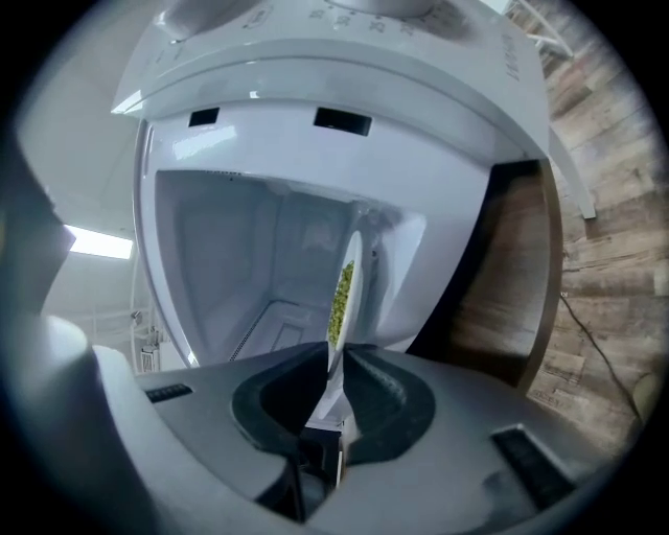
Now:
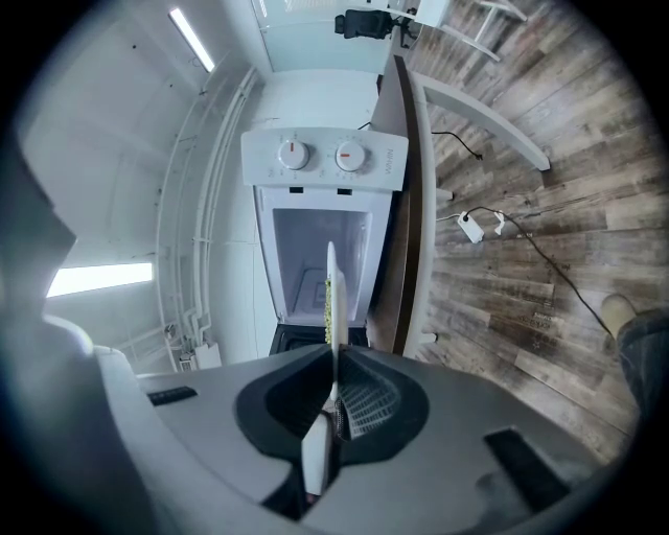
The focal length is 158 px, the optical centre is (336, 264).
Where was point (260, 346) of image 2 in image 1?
hidden
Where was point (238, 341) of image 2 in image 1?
hidden
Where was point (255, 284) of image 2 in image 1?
hidden
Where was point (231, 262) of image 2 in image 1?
hidden
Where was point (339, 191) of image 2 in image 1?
[321, 116]
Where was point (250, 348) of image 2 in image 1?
hidden
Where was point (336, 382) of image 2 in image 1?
on the gripper
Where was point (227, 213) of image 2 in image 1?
hidden
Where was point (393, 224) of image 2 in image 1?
[464, 266]
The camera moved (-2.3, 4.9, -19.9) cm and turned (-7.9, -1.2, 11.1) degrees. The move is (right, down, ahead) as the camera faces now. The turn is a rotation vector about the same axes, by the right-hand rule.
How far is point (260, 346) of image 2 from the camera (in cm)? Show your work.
In image 1: hidden, so can't triangulate
Depth ~ 244.5 cm
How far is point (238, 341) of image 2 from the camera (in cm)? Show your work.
In image 1: hidden, so can't triangulate
Depth ~ 241.3 cm
